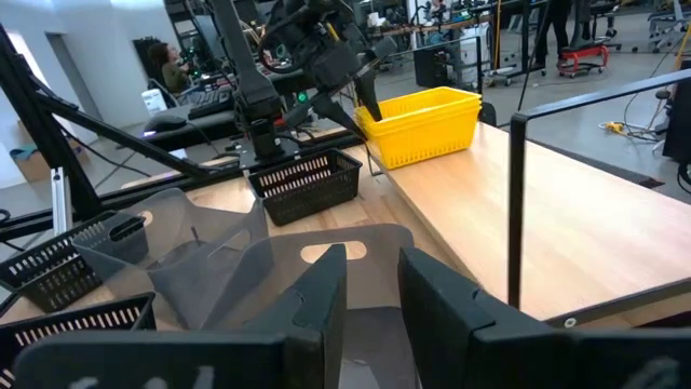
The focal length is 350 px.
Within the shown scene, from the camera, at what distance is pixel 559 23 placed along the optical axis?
3574 millimetres

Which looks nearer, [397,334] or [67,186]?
[397,334]

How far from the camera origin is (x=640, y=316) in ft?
0.847

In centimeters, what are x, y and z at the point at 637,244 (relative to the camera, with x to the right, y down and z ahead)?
(23.9, 3.9, 28.0)

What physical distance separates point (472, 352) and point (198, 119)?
1.072m

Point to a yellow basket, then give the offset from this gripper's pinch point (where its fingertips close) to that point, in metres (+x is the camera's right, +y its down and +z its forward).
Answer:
(420, 123), offset (0.099, -0.119, 0.379)

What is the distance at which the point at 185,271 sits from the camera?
32.1cm

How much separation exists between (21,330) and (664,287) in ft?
1.696

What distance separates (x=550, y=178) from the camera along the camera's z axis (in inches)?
15.78

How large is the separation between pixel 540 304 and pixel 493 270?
0.047m

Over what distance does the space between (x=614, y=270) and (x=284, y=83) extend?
109.7 centimetres

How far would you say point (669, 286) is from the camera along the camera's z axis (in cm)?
24.1

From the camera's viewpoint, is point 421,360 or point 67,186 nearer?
point 421,360

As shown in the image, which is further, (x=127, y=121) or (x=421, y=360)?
(x=127, y=121)

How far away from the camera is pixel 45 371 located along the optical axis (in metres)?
0.036

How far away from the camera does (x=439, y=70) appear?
362.8 cm

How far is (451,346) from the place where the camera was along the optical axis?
0.236 ft

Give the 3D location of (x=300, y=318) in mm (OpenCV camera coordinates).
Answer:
(-7, 22, 62)
